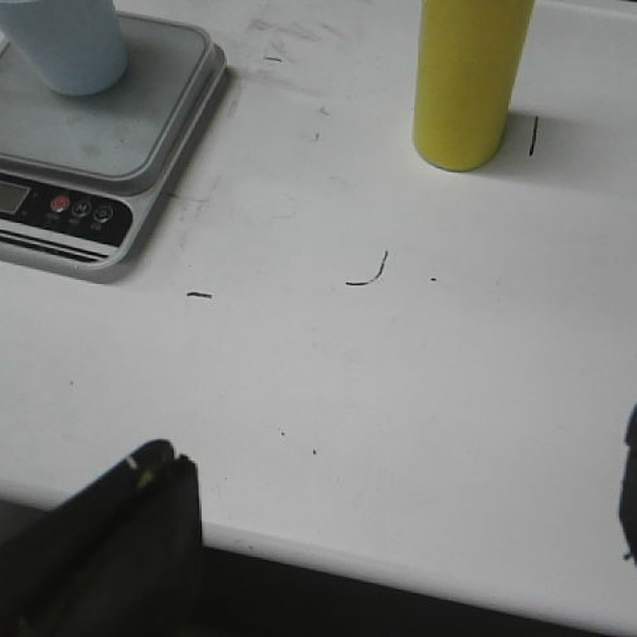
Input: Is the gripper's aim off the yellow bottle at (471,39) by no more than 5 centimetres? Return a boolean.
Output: false
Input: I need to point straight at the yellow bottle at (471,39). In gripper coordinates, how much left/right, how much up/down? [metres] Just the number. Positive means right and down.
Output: [0.038, -0.080]
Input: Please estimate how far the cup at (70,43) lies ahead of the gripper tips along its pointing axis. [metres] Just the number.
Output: 0.322
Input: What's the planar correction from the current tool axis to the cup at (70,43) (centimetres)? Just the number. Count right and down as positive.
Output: [-19.7, -7.8]
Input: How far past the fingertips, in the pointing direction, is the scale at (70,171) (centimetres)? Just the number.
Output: 31.4
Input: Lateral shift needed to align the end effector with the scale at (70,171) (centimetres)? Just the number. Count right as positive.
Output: -20.6
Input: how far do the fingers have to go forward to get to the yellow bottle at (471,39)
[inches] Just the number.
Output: 11.3
